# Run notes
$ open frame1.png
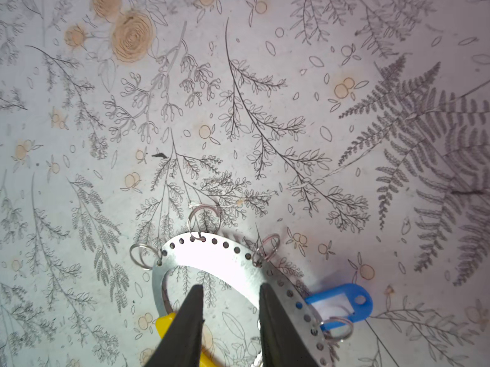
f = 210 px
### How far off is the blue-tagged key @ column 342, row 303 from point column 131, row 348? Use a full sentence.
The Euclidean distance from point column 131, row 348 to the blue-tagged key @ column 342, row 303 measures 0.15 metres.

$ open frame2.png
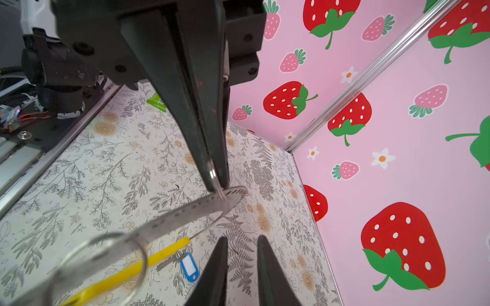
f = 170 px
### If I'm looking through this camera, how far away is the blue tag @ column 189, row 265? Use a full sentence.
The depth of the blue tag @ column 189, row 265 is 0.32 metres.

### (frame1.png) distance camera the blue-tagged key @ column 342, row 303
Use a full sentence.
The blue-tagged key @ column 342, row 303 sits 0.13 metres from the camera.

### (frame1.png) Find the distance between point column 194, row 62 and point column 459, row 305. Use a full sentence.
A straight line from point column 194, row 62 to point column 459, row 305 would be 0.22 metres long.

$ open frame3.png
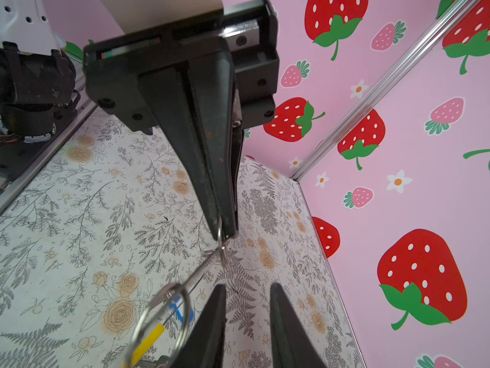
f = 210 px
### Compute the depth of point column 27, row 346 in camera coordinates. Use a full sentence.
The camera is separated from point column 27, row 346 by 0.23 metres.

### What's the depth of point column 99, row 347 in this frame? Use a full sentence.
Seen from the camera, point column 99, row 347 lies at a depth of 0.26 metres.

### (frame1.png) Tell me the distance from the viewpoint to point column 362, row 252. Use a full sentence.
From the lens, point column 362, row 252 is about 0.13 metres away.

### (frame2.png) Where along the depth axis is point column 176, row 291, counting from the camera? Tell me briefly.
The scene depth at point column 176, row 291 is 0.29 metres.

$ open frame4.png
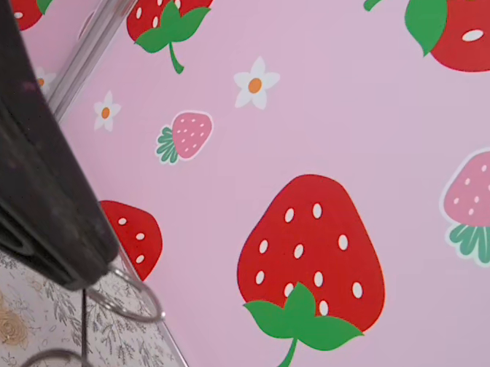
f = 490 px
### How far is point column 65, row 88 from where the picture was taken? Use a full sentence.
The distance from the camera to point column 65, row 88 is 0.83 metres.

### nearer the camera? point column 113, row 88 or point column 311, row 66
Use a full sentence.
Between point column 113, row 88 and point column 311, row 66, the one more in the foreground is point column 311, row 66.

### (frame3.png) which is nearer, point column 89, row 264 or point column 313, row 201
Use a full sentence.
Between point column 89, row 264 and point column 313, row 201, the one closer to the camera is point column 89, row 264.

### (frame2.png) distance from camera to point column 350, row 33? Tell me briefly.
Point column 350, row 33 sits 0.58 metres from the camera.

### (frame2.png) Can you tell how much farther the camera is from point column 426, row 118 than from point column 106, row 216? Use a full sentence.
The depth offset of point column 426, row 118 relative to point column 106, row 216 is 0.19 metres.

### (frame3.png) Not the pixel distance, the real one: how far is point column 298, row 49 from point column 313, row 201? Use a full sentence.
Measured in 3D, the distance from point column 298, row 49 to point column 313, row 201 is 0.50 metres.

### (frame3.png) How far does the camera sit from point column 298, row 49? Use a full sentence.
Along the camera's viewing axis, point column 298, row 49 is 0.61 metres out.

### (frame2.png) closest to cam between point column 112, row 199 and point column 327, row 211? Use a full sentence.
Comparing point column 112, row 199 with point column 327, row 211, the nearer to the camera is point column 112, row 199.

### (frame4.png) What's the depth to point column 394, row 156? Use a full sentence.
Measured from the camera, point column 394, row 156 is 0.60 metres away.

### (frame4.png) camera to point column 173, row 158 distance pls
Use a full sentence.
Point column 173, row 158 has a depth from the camera of 0.73 metres.

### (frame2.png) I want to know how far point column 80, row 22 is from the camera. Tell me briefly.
Point column 80, row 22 is at a depth of 0.07 metres.

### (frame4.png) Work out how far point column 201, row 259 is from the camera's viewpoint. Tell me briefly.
Point column 201, row 259 is at a depth of 0.69 metres.

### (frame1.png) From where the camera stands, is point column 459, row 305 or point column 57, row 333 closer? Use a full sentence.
Measured from the camera, the closer of point column 459, row 305 and point column 57, row 333 is point column 459, row 305.

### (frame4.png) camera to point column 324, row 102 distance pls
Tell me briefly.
Point column 324, row 102 is at a depth of 0.64 metres.

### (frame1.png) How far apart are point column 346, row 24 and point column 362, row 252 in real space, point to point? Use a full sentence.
Taking depth into account, point column 346, row 24 and point column 362, row 252 are 0.14 metres apart.

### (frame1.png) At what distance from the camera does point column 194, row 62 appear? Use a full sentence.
Point column 194, row 62 lies at roughly 0.15 metres from the camera.

